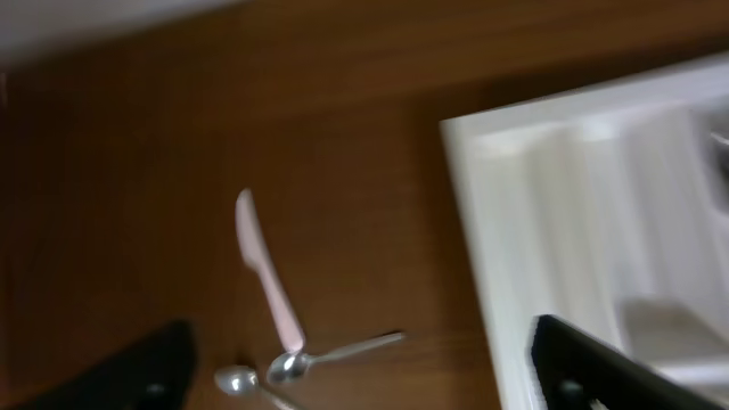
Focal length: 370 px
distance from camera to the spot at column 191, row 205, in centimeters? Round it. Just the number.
41
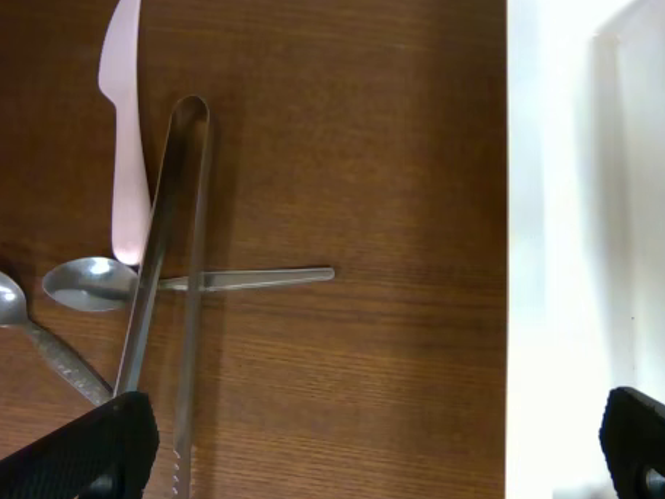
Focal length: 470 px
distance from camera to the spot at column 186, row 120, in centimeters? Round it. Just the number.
28
